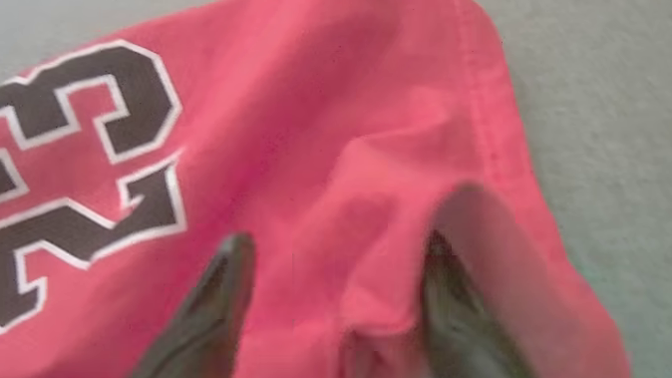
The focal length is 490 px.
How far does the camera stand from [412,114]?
0.182 m

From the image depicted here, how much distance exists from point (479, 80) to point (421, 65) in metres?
0.024

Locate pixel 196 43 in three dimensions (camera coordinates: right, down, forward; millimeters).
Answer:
(-52, -54, 184)

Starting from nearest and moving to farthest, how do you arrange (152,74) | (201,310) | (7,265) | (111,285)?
1. (201,310)
2. (111,285)
3. (7,265)
4. (152,74)

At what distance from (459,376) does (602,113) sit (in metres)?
0.166

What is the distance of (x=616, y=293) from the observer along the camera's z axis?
15.8 centimetres

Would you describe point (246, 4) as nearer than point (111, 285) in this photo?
No

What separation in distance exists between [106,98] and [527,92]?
0.167 m

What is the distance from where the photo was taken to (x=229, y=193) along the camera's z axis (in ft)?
0.510

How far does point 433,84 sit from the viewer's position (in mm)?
191

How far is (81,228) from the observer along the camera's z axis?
0.525 feet

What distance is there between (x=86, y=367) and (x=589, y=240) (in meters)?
0.162

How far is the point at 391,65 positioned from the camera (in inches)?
7.46

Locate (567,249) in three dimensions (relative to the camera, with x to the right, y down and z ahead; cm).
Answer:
(7.9, 2.1, 16.8)

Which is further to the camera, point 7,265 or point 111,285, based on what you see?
point 7,265

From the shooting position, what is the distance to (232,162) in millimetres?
157

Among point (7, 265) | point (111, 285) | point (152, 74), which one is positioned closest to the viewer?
point (111, 285)

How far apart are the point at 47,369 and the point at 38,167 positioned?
0.234 ft

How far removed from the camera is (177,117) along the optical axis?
0.173 metres

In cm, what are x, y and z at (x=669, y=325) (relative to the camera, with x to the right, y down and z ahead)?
(10.4, 4.3, 15.1)

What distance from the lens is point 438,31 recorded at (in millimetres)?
201

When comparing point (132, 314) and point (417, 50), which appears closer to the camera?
point (132, 314)

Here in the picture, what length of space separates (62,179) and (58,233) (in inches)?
0.75
